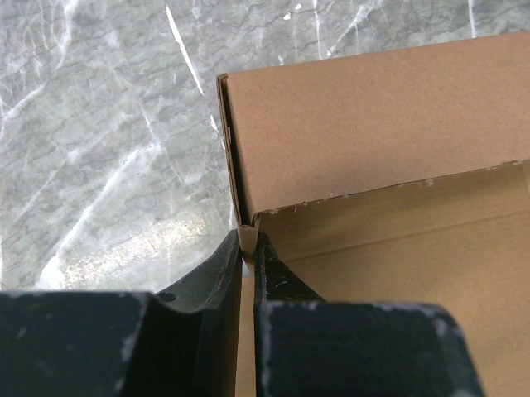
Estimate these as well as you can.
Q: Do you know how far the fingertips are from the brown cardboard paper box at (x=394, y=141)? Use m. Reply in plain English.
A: 0.077 m away.
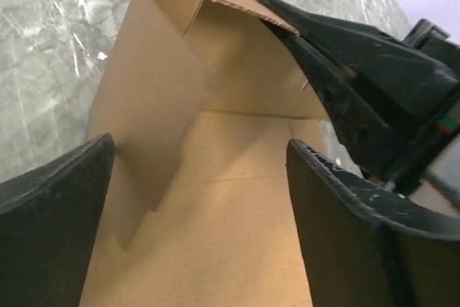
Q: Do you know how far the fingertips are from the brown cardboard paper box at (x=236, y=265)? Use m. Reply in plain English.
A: 0.127 m away.
